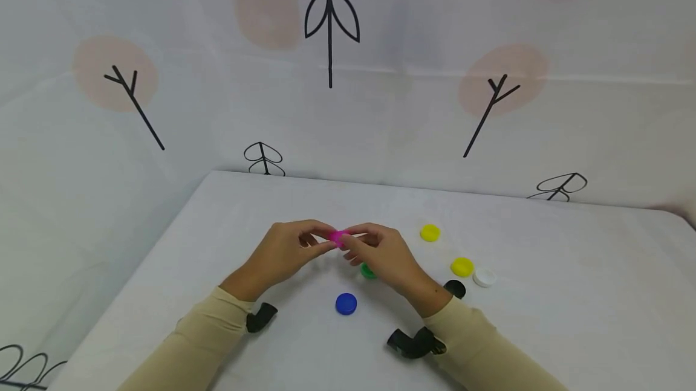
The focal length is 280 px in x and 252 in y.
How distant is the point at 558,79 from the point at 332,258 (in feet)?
1.51

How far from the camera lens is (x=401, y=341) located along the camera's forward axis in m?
0.37

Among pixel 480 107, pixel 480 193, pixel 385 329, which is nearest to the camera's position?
pixel 385 329

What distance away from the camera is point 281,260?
0.37 meters

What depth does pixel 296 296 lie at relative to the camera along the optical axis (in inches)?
17.59

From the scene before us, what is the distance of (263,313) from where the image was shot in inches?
15.68

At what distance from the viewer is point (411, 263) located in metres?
0.37

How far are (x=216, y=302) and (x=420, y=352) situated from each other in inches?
10.25

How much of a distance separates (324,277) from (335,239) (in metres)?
0.09

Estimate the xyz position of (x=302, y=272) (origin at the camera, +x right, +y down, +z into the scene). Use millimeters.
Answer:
(-77, 146, 479)

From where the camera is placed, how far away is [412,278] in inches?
14.09

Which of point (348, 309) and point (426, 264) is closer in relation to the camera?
point (348, 309)

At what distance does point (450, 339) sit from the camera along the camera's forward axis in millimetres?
328

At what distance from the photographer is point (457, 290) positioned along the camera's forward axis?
0.45m

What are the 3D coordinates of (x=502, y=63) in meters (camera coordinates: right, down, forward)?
(0.217, -0.207, 0.409)

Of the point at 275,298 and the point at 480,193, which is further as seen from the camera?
the point at 480,193

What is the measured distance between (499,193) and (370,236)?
0.34 m

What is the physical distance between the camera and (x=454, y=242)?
1.682ft

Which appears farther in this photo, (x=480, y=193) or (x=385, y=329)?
(x=480, y=193)

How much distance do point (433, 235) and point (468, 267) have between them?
8.1 cm

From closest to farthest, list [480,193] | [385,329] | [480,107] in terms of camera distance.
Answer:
[385,329] < [480,107] < [480,193]

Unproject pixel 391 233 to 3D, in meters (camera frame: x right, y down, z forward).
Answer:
(0.060, 0.060, 0.406)

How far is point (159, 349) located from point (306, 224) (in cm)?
22.8
